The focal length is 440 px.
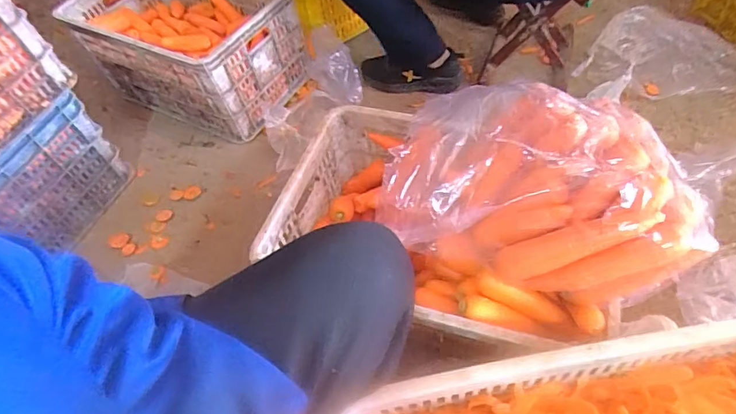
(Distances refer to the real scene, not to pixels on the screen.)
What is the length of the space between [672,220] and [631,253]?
56 mm

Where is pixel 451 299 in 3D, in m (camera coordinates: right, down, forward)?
(0.123, 0.135, 0.636)

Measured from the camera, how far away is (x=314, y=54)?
1218mm

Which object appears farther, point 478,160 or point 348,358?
point 478,160

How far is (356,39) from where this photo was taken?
1.27 meters

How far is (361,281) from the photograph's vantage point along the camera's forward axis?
0.43m

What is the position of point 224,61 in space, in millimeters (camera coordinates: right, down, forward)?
(-318, -327, 1023)

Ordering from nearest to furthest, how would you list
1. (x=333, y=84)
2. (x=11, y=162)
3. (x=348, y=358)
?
(x=348, y=358), (x=11, y=162), (x=333, y=84)

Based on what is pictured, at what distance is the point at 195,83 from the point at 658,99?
118.7 cm

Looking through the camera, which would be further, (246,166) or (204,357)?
(246,166)

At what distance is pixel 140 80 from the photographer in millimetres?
1236

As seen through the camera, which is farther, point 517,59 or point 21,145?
point 517,59

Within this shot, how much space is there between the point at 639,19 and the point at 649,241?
3.167 ft

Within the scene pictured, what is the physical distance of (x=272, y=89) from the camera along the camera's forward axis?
1207 millimetres

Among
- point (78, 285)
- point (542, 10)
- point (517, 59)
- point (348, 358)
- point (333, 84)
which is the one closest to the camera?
point (78, 285)

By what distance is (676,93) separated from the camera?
110.0 centimetres

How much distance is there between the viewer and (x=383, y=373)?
1.403ft

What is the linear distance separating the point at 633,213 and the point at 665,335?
0.15 m

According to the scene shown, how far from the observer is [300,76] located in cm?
126.7

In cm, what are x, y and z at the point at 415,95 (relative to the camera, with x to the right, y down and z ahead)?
(13.2, -30.9, 120.9)

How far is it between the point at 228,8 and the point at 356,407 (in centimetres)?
120.5

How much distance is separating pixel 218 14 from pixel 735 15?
1.50 m

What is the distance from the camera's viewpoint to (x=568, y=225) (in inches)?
20.38
